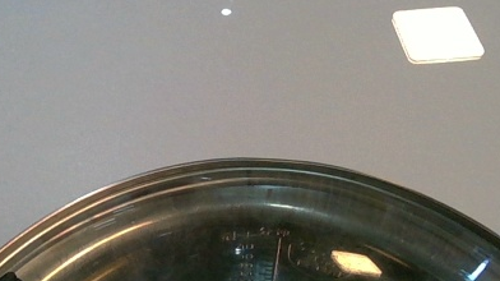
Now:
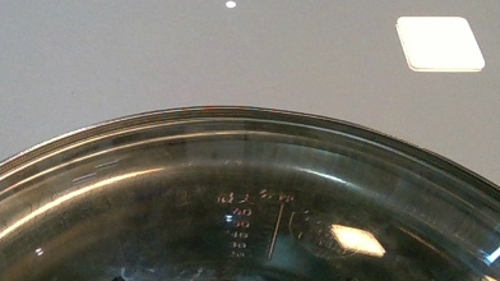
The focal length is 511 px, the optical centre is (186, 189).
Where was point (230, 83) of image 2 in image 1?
[232, 109]
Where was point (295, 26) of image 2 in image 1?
[289, 47]
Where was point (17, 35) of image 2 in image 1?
[27, 77]
